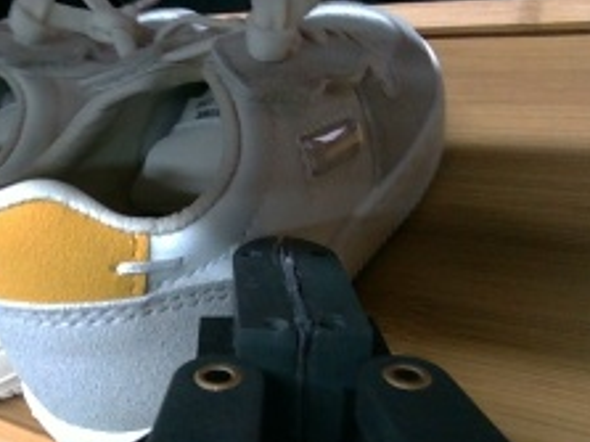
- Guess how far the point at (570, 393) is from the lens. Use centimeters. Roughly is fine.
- 12 centimeters from the camera.
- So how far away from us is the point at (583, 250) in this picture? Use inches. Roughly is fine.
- It's about 6 inches away.
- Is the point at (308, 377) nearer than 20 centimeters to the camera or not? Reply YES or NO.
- YES
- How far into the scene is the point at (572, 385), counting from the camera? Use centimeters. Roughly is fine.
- Somewhere near 12 centimeters.
